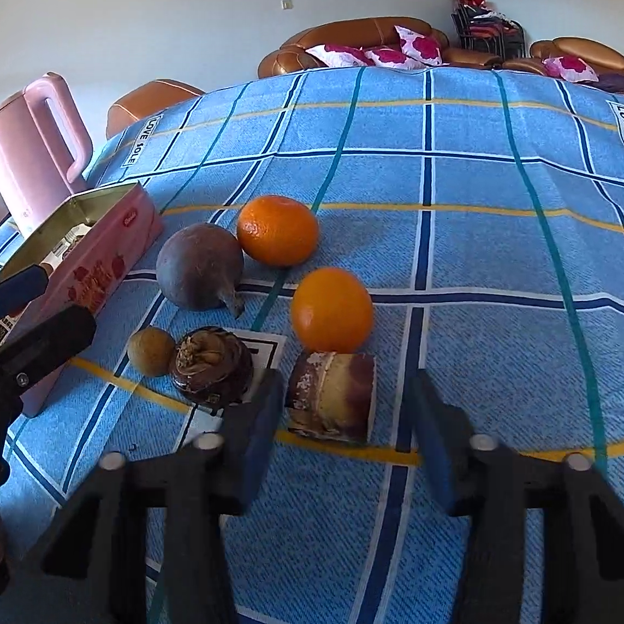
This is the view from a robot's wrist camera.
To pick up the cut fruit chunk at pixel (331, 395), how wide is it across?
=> 28 mm
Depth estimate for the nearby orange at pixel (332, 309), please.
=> 132 mm
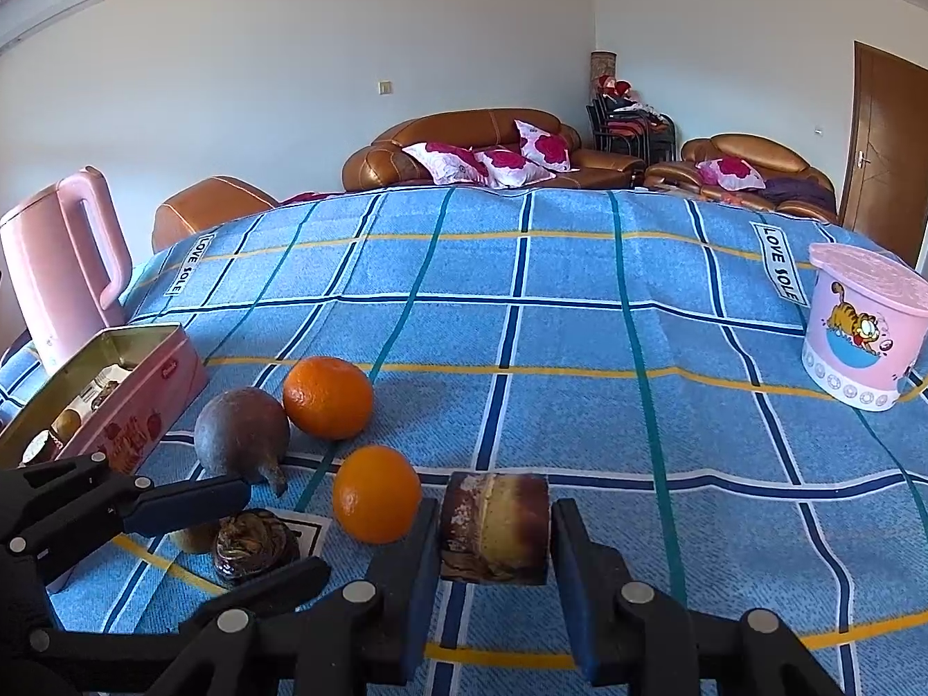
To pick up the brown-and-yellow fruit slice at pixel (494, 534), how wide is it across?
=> 28 mm
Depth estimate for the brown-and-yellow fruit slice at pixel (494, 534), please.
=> 102 mm
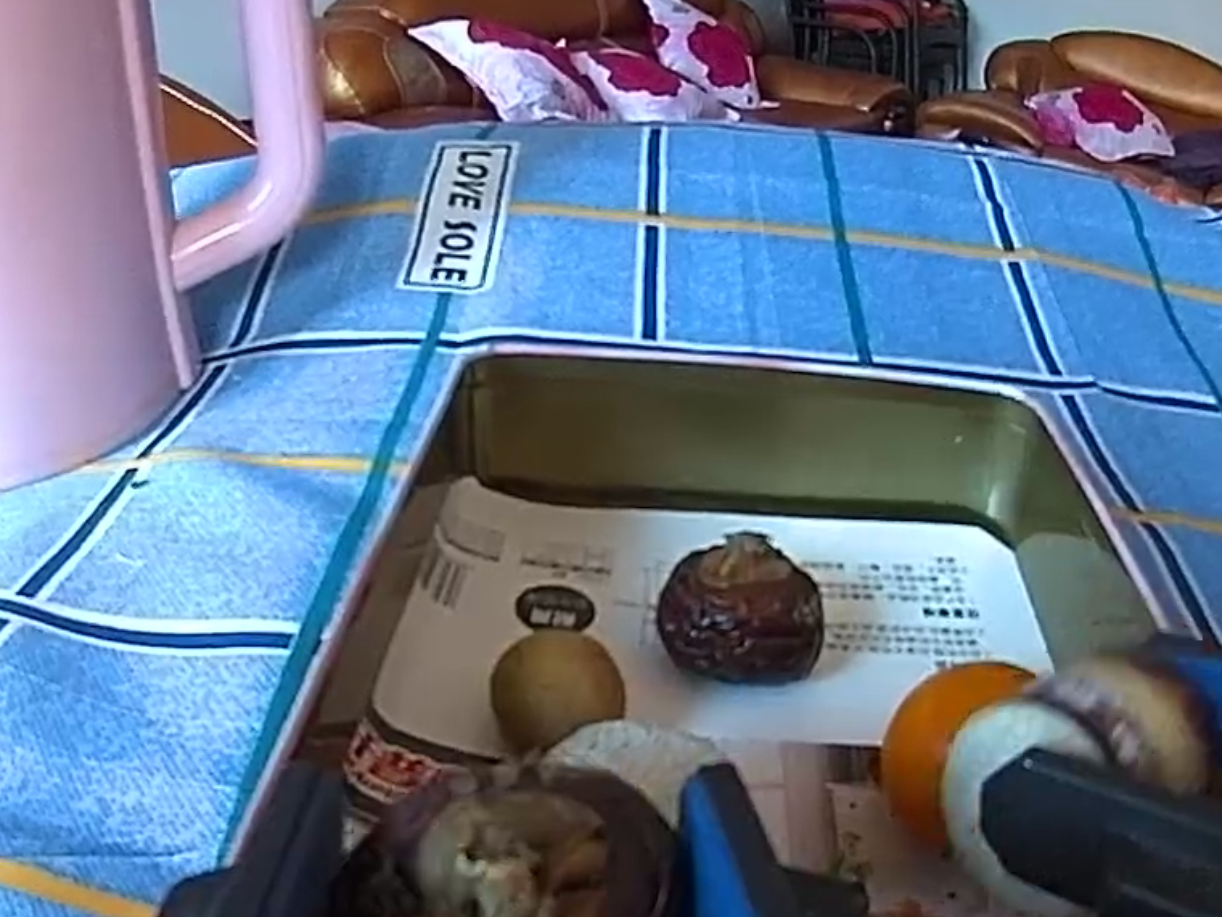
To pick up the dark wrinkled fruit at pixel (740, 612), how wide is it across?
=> 36 mm
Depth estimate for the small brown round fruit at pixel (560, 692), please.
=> 177 mm
